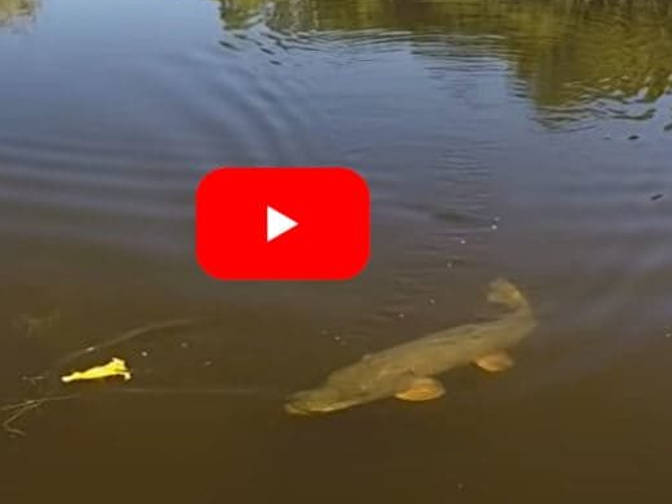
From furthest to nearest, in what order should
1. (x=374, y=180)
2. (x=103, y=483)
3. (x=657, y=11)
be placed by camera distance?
(x=657, y=11) → (x=374, y=180) → (x=103, y=483)

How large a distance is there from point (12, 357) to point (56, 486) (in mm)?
1111

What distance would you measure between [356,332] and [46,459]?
5.28 feet

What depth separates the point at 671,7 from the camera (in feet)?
43.5

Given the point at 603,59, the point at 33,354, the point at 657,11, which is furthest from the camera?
the point at 657,11

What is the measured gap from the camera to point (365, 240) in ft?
19.9

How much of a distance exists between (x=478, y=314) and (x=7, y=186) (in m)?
3.45

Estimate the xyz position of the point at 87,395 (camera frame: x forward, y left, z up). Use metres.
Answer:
(4.53, 1.06, -0.61)

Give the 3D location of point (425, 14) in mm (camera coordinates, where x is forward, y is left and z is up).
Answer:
(13130, -1087, 2905)

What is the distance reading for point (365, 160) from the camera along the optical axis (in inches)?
291

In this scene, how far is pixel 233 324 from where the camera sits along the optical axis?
5.12m

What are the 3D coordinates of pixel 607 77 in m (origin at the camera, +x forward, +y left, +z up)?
(9.64, -2.40, 1.55)

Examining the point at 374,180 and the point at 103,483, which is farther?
the point at 374,180

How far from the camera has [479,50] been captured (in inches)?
429

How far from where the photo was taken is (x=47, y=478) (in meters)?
3.94

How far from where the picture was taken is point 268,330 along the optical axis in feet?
16.6

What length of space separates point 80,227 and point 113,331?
1348 mm

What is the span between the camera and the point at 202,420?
14.1ft

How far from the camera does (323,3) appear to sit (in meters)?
14.4

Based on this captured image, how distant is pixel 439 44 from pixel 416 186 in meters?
4.69

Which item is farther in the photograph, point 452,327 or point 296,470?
point 452,327

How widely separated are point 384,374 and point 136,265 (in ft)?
5.87

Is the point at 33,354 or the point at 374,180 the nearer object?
the point at 33,354
